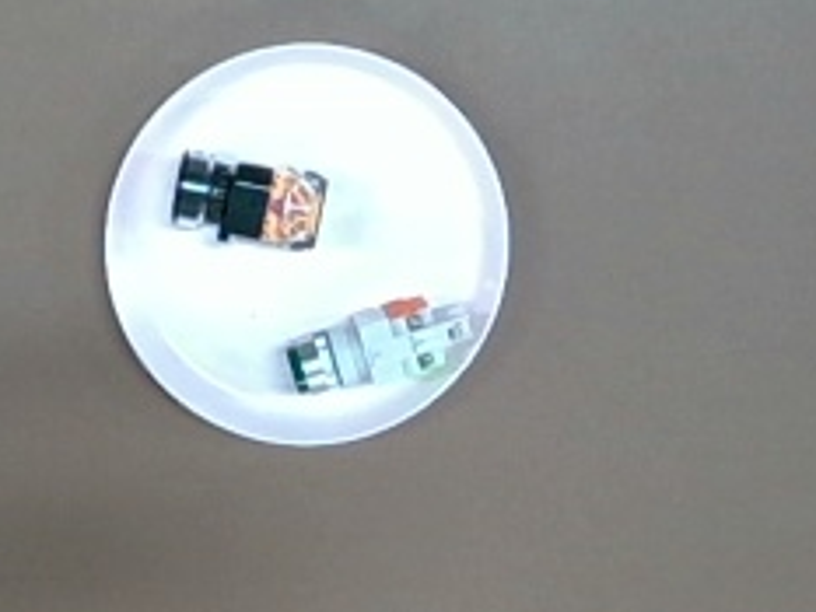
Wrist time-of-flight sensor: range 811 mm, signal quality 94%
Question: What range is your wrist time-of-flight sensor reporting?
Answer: 811 mm

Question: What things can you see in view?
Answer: I can see a round white dish holding a black and orange component and a pale grey component with an orange-red part, all on a brownish-grey surface.

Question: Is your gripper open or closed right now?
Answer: I can't tell, because my gripper isn't visible in this photo.

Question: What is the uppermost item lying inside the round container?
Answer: A black and orange switch-like component

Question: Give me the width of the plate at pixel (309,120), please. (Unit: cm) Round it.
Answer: Roughly 19 cm

